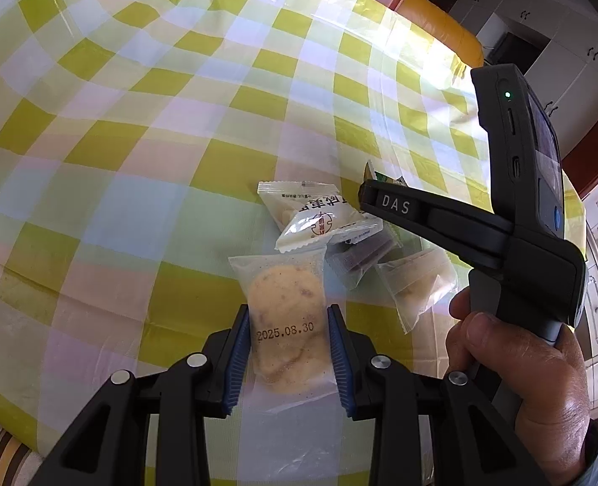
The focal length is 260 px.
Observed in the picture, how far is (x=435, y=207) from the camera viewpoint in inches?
3.91

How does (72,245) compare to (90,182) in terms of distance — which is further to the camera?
(90,182)

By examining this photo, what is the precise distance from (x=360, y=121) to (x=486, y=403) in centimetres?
32.0

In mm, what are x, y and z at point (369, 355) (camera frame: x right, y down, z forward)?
(26, 40, 85)

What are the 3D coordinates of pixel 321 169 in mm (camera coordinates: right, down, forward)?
(20, -64, 218)

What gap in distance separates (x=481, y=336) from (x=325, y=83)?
1.129 feet

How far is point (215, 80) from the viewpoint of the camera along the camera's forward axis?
238 millimetres

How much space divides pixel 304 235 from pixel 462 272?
7.46 inches

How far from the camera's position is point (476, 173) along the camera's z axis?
0.348 meters

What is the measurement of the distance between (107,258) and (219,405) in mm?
110

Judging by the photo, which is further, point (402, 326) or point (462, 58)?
point (462, 58)

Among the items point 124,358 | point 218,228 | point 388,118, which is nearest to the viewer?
point 124,358

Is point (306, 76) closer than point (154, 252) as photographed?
No

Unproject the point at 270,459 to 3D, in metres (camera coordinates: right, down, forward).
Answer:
(-0.013, 0.111, 0.098)

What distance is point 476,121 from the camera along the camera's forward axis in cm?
37.9

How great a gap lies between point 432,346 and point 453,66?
0.540 meters

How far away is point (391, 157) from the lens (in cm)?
28.0

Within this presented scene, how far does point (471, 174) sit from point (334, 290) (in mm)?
346

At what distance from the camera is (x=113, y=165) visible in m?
0.146

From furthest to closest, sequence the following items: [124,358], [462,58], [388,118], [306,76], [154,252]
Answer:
[462,58], [388,118], [306,76], [154,252], [124,358]

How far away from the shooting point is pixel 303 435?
11.1cm

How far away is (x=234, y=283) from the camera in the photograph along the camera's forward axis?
0.464ft

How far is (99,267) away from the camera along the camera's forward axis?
0.371 feet
